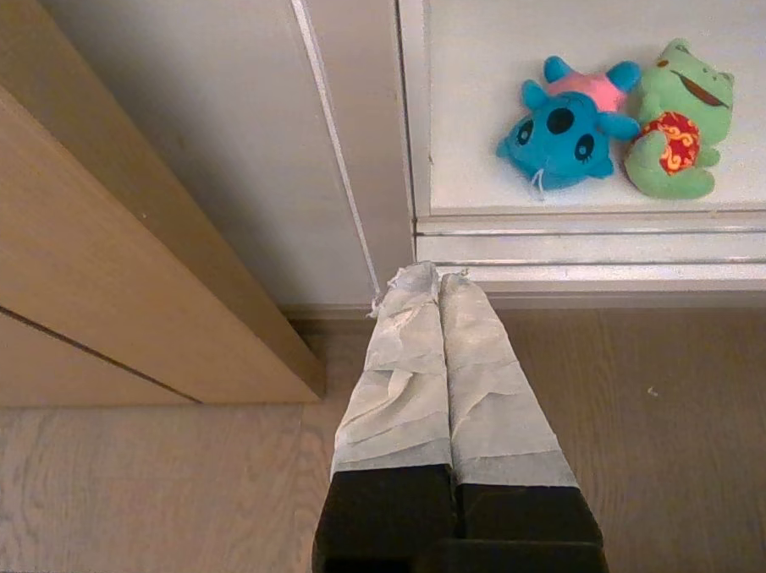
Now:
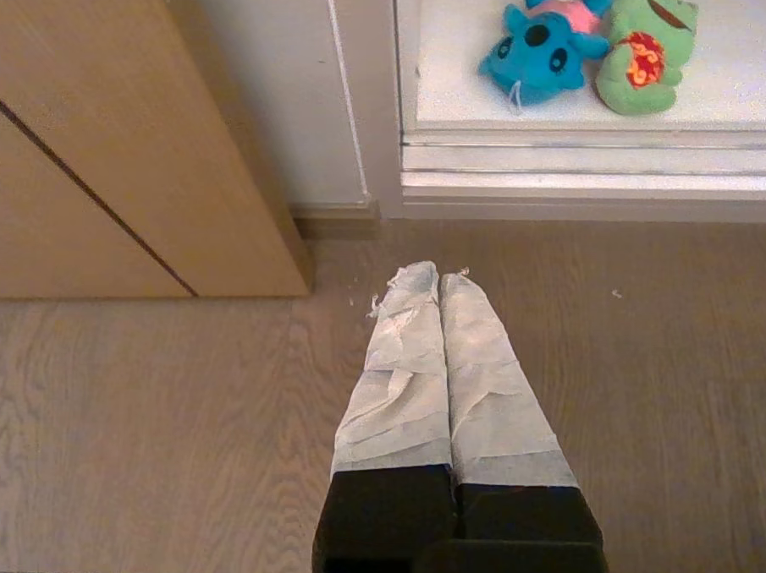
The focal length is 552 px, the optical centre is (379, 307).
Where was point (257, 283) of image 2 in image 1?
[265, 396]
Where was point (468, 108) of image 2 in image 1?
[486, 195]
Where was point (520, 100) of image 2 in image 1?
[544, 188]
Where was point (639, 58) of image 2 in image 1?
[673, 143]
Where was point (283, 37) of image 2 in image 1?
[285, 177]
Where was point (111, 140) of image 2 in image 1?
[94, 316]
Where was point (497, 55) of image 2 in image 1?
[517, 140]
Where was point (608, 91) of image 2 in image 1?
[640, 177]
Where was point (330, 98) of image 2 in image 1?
[338, 222]
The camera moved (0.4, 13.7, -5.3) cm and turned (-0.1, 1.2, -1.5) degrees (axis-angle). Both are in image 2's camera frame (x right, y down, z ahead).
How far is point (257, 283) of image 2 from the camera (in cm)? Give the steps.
Same point in image 1: (265, 396)
Lens distortion: small
With the camera's turn undone = (265, 396) rotated by (0.1, -1.2, 1.5) degrees = (251, 392)
Parallax in y = 392 − 283 = 109 px
Pixels from centre = 392 − 307 = 85 px
Depth = (focal length × move down − pixels from centre × move ahead) ÷ parallax = (552 × 13.7 − 85 × (-5.3)) ÷ 109 = (7562.4 − (-450.5)) ÷ 109 = 8012.9 ÷ 109 = 73.5 cm
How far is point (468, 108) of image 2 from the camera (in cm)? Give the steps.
Same point in image 1: (486, 195)
Lens distortion: small
With the camera's turn undone = (486, 195) rotated by (0.1, -1.2, 1.5) degrees = (477, 197)
Parallax in y = 197 − 108 = 89 px
Pixels from centre = 197 − 307 = -110 px
Depth = (focal length × move down − pixels from centre × move ahead) ÷ parallax = (552 × 13.7 − (-110) × (-5.3)) ÷ 89 = (7562.4 − 583) ÷ 89 = 6979.4 ÷ 89 = 78.4 cm
